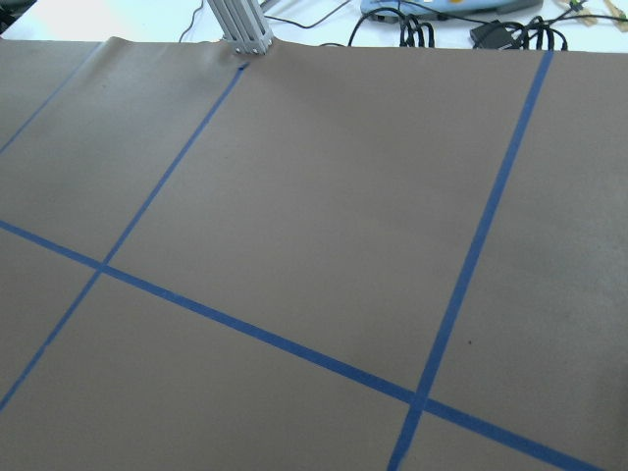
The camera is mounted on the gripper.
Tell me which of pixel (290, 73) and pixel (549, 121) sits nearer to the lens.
Pixel (549, 121).
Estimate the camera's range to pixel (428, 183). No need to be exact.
45 centimetres.
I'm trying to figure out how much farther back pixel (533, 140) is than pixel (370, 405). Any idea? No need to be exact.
8 centimetres.
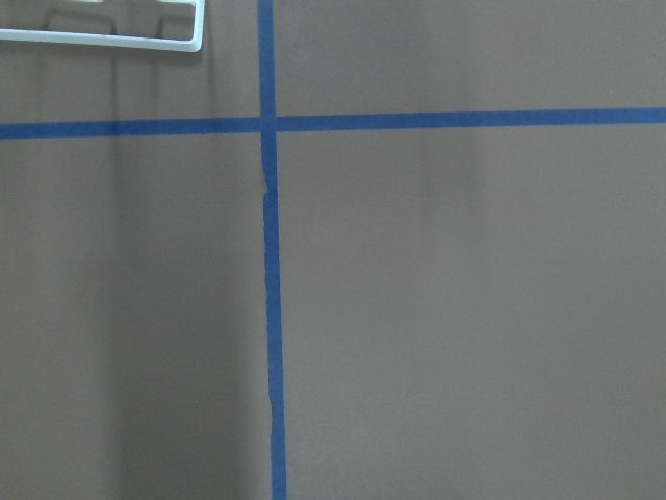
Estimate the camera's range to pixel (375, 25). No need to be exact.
31 centimetres.
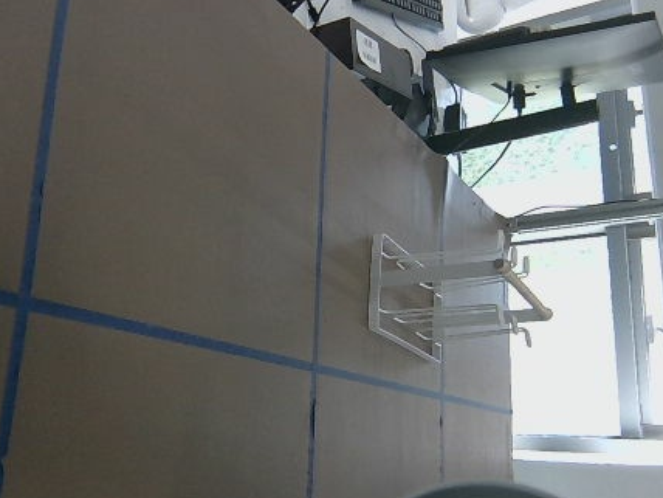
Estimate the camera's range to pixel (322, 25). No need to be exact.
109 centimetres.
